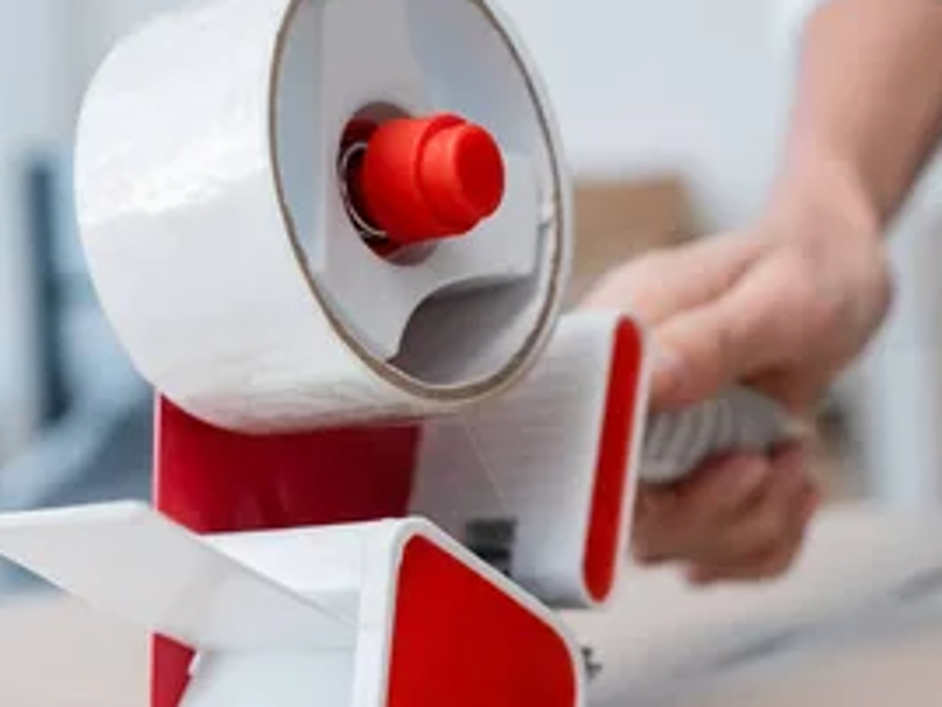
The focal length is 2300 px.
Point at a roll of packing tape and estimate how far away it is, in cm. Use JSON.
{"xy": [327, 194], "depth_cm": 47.2}
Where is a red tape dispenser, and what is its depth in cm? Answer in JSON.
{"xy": [355, 379], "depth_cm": 46.5}
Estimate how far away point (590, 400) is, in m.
0.531
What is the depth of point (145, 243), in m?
0.469
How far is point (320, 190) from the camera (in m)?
0.470
